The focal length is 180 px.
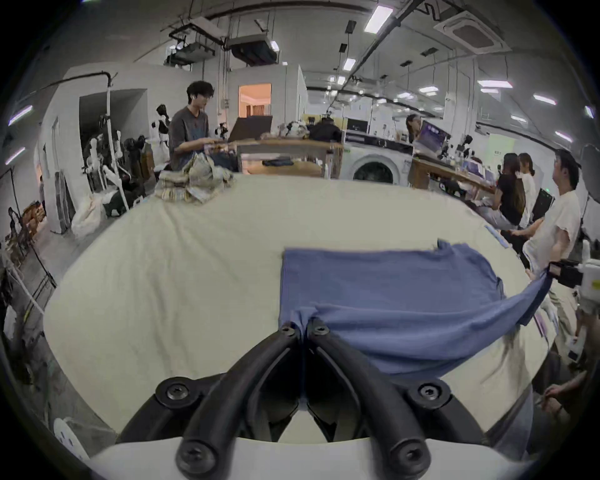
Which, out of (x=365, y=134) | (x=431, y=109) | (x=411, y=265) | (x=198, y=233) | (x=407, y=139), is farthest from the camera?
(x=431, y=109)

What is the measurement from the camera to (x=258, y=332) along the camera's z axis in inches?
9.67

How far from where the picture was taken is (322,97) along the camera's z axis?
570.6 cm

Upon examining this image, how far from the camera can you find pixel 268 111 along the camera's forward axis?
4.90 metres

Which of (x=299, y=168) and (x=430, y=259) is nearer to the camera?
(x=430, y=259)

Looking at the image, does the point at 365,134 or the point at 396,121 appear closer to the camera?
the point at 365,134

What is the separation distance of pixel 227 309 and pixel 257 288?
68 mm

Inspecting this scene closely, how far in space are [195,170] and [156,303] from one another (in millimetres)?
566

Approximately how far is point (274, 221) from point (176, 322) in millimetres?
362

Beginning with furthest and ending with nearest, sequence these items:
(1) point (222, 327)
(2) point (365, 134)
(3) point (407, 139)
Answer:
(3) point (407, 139), (2) point (365, 134), (1) point (222, 327)

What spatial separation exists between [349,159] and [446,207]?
2.510 feet

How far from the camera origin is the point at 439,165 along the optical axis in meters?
1.12

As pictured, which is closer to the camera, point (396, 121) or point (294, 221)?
point (294, 221)

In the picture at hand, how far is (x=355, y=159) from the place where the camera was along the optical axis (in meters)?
1.22

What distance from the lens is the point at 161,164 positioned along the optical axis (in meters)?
2.58

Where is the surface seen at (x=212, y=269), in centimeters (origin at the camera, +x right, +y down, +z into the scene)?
(-18.4, 6.0, 34.1)

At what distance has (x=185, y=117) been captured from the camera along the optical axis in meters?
1.06

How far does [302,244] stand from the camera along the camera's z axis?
427mm

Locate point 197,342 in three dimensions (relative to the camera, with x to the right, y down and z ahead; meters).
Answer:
(-0.158, 0.158, 0.216)

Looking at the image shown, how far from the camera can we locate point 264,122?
1.38 metres

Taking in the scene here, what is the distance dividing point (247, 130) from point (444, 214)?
1.45 metres

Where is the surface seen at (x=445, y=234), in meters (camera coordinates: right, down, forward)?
(0.539, -0.023, 0.518)

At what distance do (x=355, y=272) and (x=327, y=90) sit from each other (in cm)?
811.9
